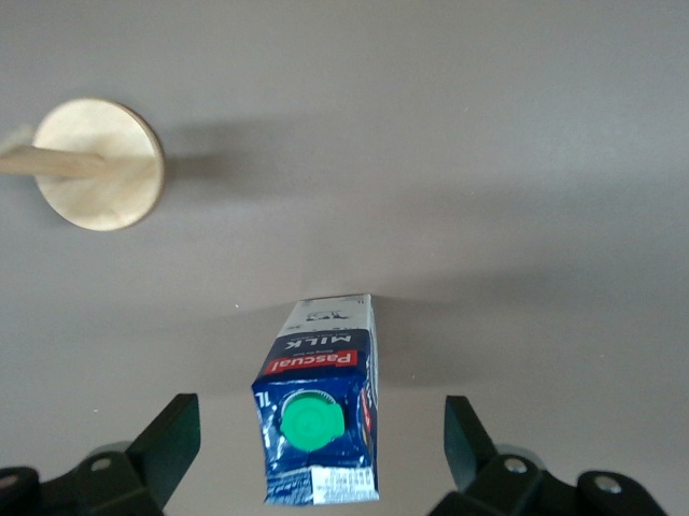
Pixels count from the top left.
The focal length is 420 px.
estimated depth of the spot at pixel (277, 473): 24.2 centimetres
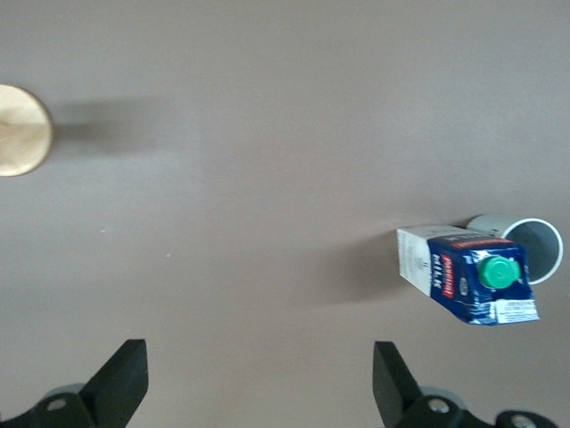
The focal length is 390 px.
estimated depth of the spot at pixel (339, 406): 58.7 centimetres
